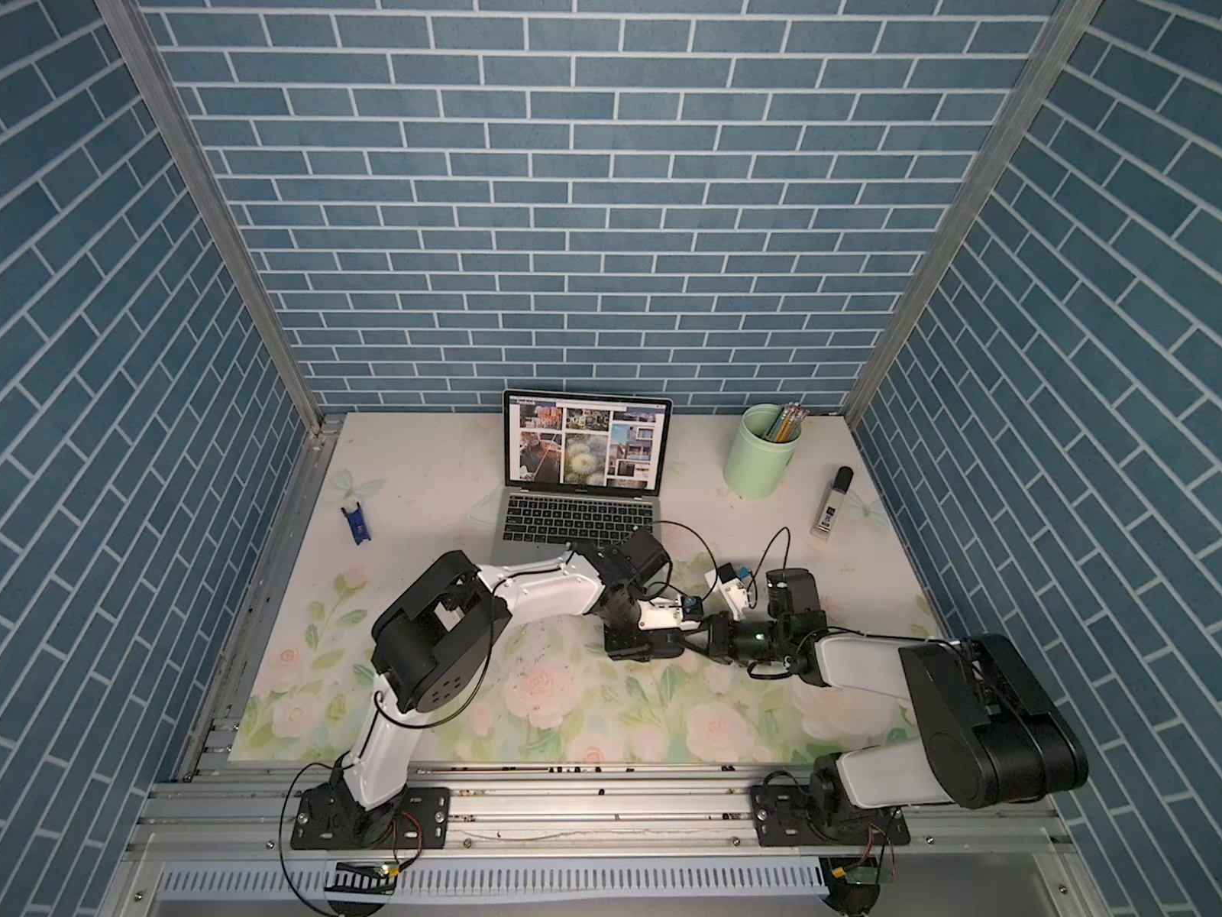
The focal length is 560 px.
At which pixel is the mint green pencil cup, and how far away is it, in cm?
(756, 468), 105.9 cm
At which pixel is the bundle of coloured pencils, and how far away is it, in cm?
(786, 426), 100.6 cm
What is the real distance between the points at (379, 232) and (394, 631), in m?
0.699
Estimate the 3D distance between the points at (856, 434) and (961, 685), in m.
0.904
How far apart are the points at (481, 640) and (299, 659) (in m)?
0.544
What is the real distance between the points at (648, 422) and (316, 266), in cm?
64.7
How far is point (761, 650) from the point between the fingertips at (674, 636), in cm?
14.1
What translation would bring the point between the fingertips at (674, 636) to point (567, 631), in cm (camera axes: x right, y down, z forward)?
-16.7, 0.2, 3.3
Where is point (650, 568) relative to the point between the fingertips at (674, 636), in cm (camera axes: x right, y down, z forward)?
-5.6, -12.7, -11.6
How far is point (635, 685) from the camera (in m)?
0.867
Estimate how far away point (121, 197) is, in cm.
72.7
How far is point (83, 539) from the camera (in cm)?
65.7
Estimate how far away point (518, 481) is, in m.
1.096
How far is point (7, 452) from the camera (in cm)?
56.9
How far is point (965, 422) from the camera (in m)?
0.917
